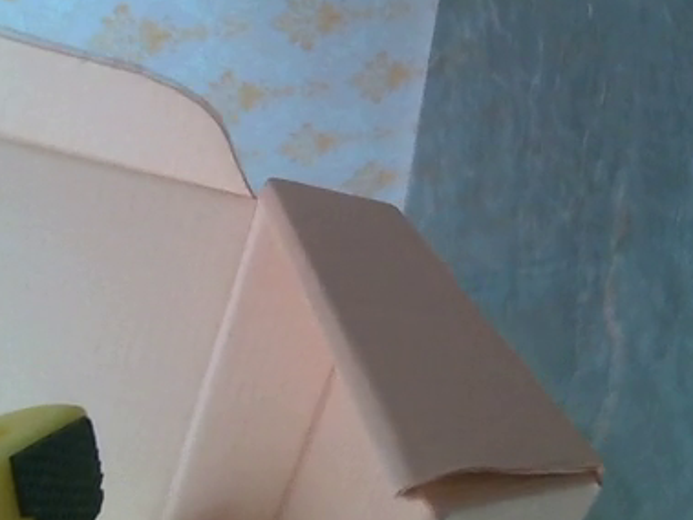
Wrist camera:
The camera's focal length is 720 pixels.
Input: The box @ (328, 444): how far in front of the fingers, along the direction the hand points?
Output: 0.091 meters.
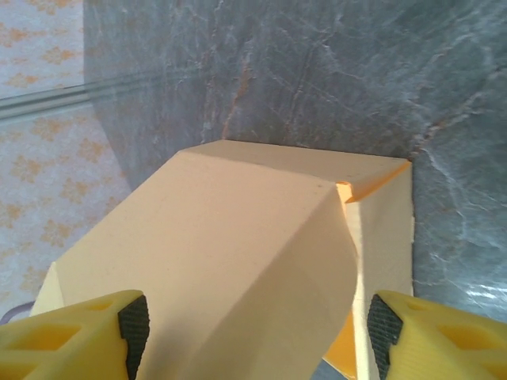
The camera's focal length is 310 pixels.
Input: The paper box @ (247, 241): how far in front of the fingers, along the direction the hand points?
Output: 0.022 meters.
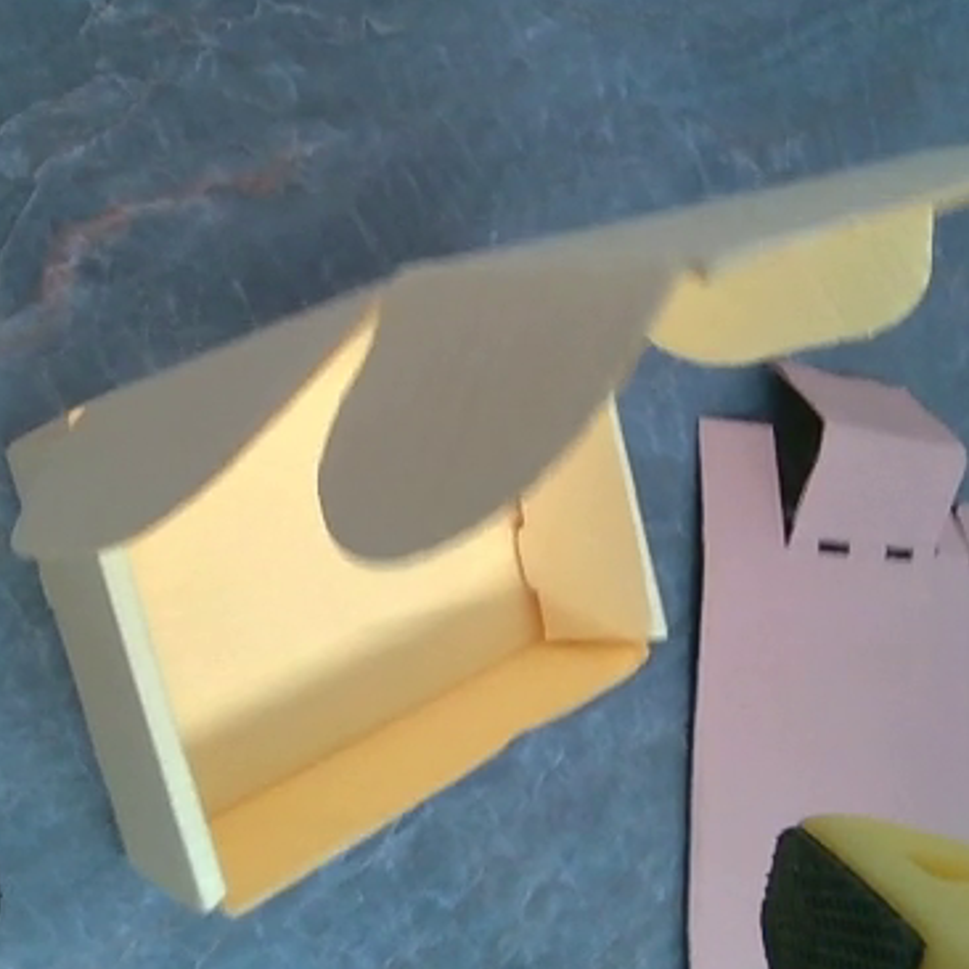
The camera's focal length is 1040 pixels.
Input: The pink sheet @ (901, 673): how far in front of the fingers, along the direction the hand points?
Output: 0.286 meters.
